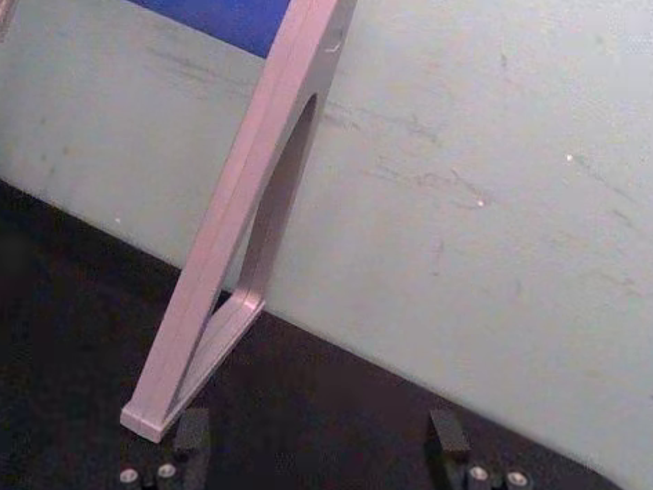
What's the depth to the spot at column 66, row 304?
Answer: Close to 35.9cm.
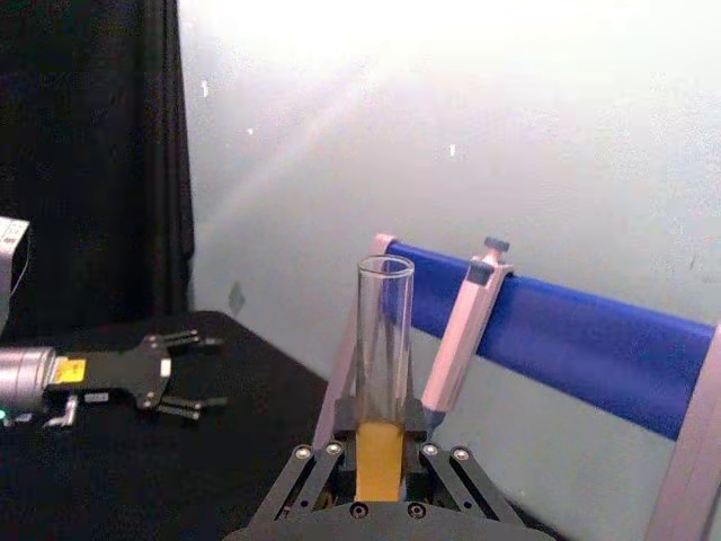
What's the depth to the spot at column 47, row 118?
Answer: Close to 83.1cm.
